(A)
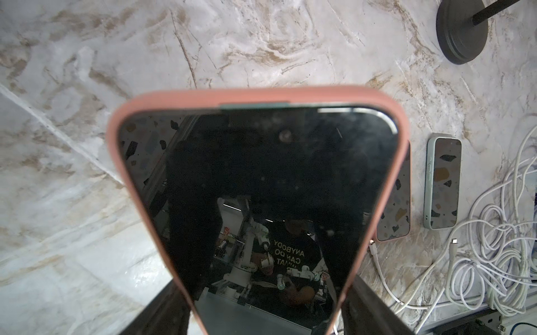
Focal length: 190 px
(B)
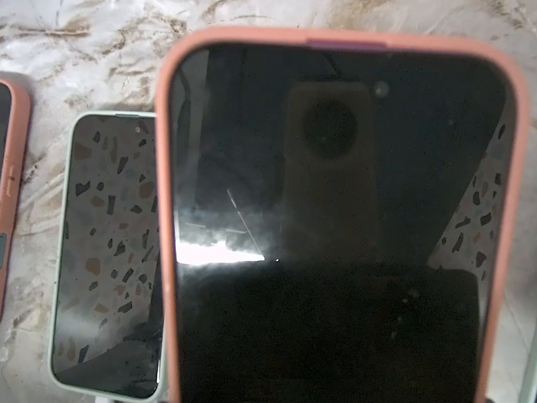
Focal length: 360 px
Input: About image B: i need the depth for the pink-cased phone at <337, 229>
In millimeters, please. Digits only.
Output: 78
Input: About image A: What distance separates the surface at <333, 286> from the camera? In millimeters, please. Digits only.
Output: 81
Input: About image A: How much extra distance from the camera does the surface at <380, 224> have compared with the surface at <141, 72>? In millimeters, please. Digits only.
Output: 95
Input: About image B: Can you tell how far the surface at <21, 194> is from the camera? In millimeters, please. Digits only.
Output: 253
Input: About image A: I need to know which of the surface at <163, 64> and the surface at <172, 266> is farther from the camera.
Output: surface at <163, 64>
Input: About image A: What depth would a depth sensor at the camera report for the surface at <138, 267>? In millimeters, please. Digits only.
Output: 197
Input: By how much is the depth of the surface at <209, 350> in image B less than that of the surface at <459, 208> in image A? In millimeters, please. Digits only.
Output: 271
